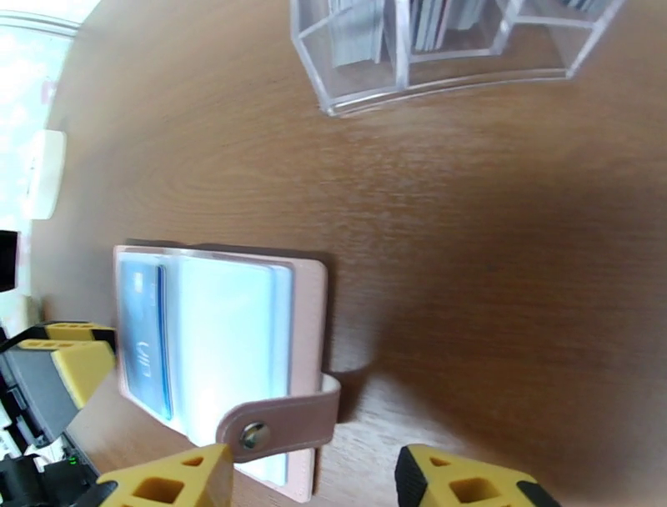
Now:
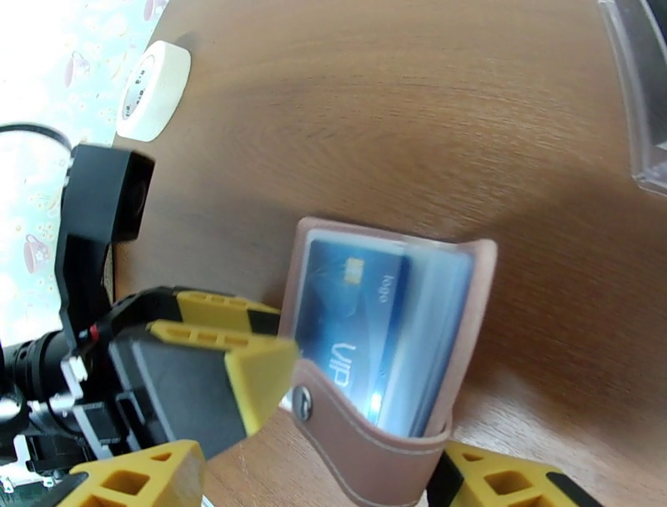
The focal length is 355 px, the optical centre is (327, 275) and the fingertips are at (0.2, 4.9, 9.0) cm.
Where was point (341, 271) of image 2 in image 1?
[132, 284]
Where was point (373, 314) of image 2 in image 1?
[150, 316]
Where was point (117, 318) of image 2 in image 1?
[7, 343]
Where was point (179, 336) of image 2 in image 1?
[33, 345]
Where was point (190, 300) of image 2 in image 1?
[54, 328]
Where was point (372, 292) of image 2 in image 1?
[147, 298]
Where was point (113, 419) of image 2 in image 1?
[6, 408]
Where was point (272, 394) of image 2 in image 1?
[91, 377]
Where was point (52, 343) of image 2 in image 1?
out of view
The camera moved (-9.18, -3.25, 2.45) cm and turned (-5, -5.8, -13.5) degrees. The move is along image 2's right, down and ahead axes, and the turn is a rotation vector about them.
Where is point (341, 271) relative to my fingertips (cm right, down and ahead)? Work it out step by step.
Same point in image 1: (132, 284)
Lens distortion: too large to triangulate
Estimated depth ≈ 15.9 cm
Right of the camera = (x − centre x) × depth / focal length = (341 − 327) × 15.9 / 355 = 0.6 cm
Down from the camera = (y − centre y) × depth / focal length = (271 − 275) × 15.9 / 355 = -0.2 cm
From the fingertips = (right, down, depth) − fingertips = (0.6, -0.2, 15.9) − (0.2, 4.9, 9.0) = (0.4, -5.1, 6.9) cm
Between the fingers? no
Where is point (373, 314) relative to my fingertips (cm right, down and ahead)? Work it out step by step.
Same point in image 1: (150, 316)
Lens distortion: too large to triangulate
Estimated depth ≈ 14.9 cm
Right of the camera = (x − centre x) × depth / focal length = (373 − 327) × 14.9 / 355 = 1.9 cm
Down from the camera = (y − centre y) × depth / focal length = (314 − 275) × 14.9 / 355 = 1.6 cm
From the fingertips = (right, down, depth) − fingertips = (1.9, 1.6, 14.9) − (0.2, 4.9, 9.0) = (1.7, -3.3, 5.9) cm
Between the fingers? no
